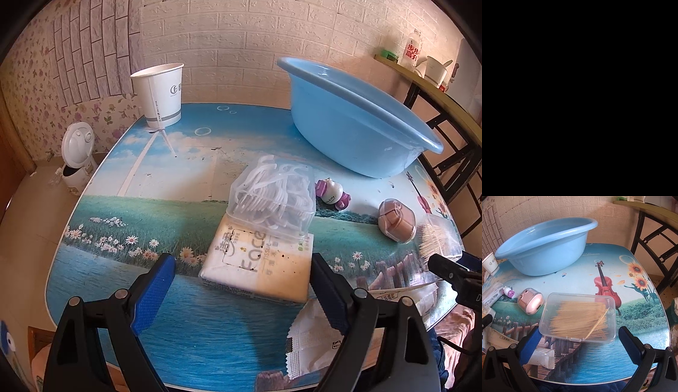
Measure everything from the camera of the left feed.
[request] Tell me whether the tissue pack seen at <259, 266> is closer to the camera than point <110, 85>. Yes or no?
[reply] yes
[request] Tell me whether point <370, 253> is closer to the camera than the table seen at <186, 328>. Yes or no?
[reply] no
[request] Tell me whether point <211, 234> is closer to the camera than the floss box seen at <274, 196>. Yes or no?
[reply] no
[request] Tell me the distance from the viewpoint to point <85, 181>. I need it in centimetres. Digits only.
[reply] 73.6
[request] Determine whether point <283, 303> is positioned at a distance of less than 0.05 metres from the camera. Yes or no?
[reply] no
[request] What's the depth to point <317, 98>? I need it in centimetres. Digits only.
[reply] 15.2
